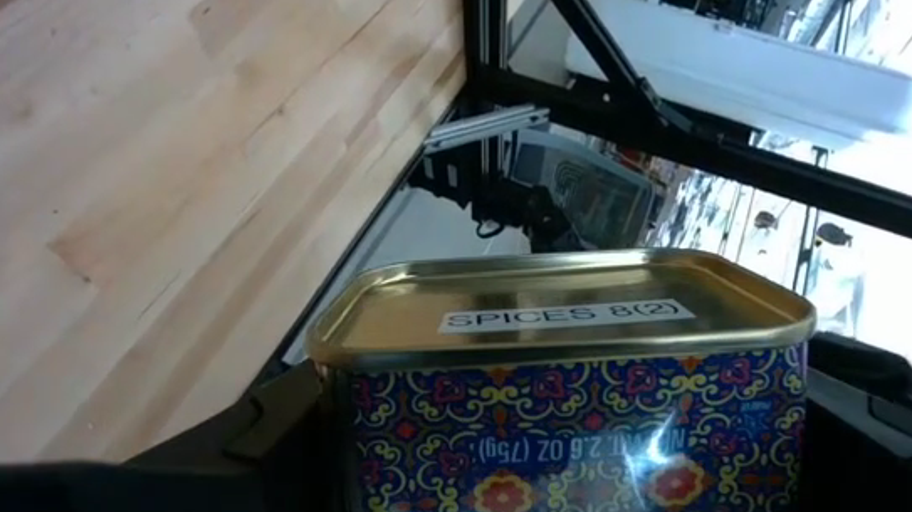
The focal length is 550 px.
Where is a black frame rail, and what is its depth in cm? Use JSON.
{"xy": [630, 120], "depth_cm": 59.5}
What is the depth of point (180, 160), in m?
0.302
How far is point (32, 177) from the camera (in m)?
0.232
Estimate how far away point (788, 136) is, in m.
4.232
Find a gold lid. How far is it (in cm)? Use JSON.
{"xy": [645, 301], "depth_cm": 8.0}
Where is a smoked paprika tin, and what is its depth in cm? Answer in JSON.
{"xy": [566, 388], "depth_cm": 6.5}
